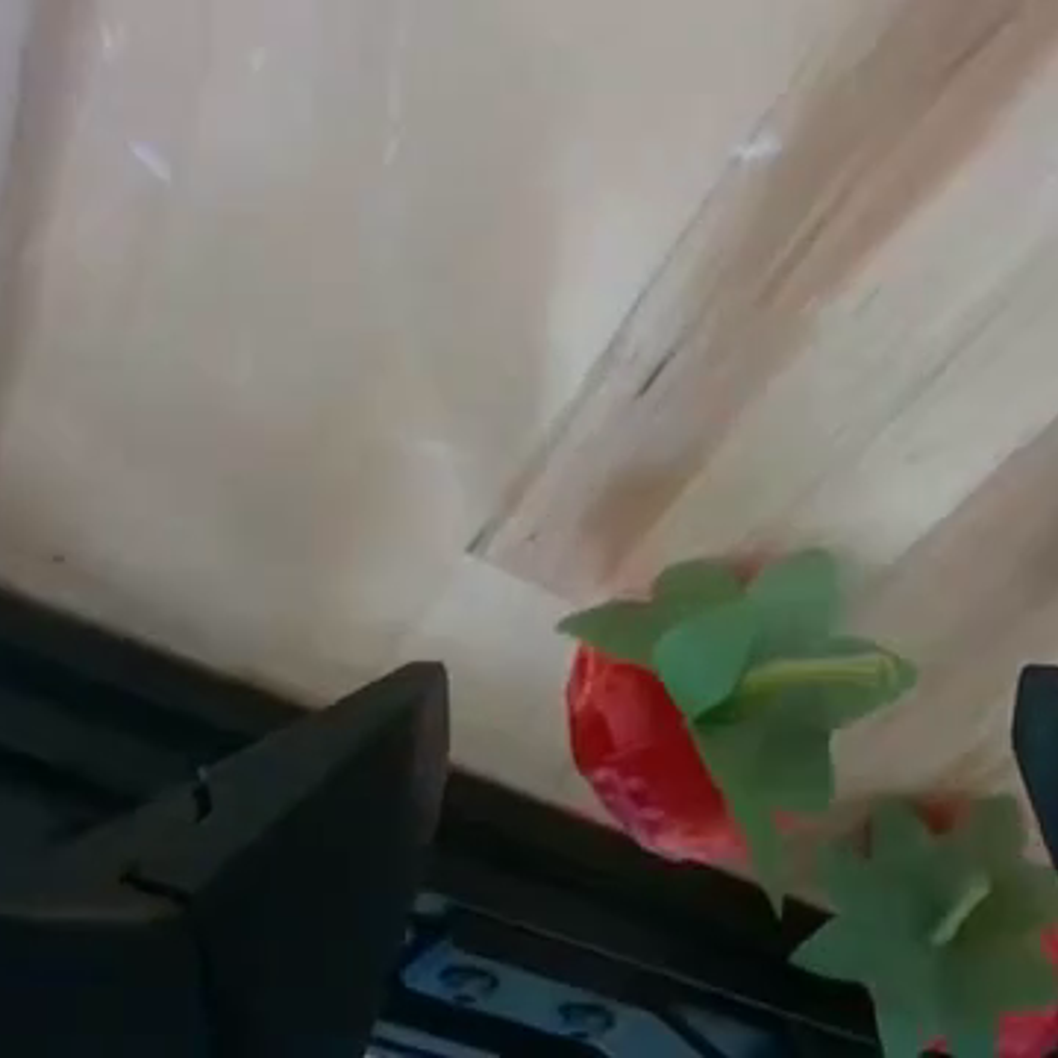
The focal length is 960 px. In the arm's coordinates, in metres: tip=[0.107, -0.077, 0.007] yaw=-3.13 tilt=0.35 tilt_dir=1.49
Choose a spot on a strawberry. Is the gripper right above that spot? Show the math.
Strawberry: pixel (648, 747)
Where the gripper would land: (736, 703)
Error right in the image ≈ -0.010 m
Error up in the image ≈ -0.004 m
Image right, in the arm's axes = (cos(yaw), sin(yaw)) = (cos(-3.13), sin(-3.13)) = (-1.000, -0.012)
Image up, in the arm's axes = (-sin(yaw), cos(yaw)) = (0.012, -1.000)
Move = error right × image right + error up × image up = -0.010 × (-1.000, -0.012) + (-0.004) × (0.012, -1.000) = (0.010, 0.004) m
Target = tip + move = (0.107, -0.077) + (0.010, 0.004) = (0.117, -0.073) m
Distance to move = √(0.010² + 0.004²) = 0.011 m
Lined up (within 0.02 m)? 0.011 < 0.02, so yes
